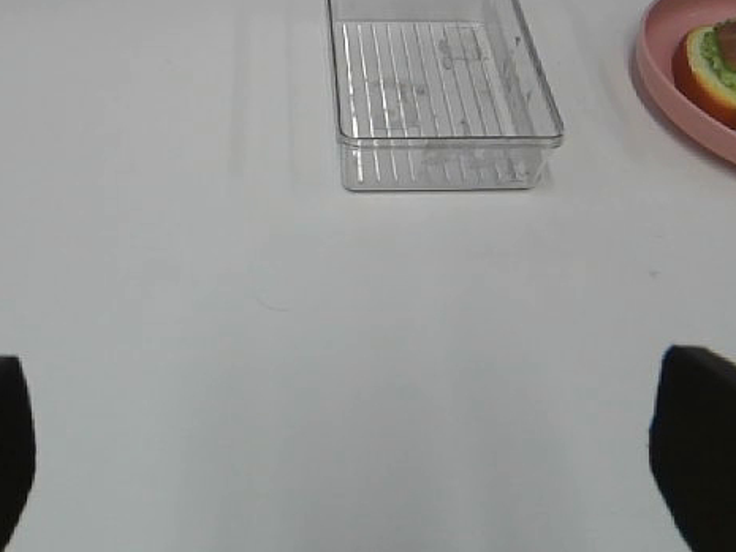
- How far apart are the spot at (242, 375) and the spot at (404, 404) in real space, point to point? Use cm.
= 8.1
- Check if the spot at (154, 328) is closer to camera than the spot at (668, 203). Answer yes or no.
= yes
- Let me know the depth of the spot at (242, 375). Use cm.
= 39.1
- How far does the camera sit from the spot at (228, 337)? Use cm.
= 40.3
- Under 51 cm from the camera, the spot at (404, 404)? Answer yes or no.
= yes
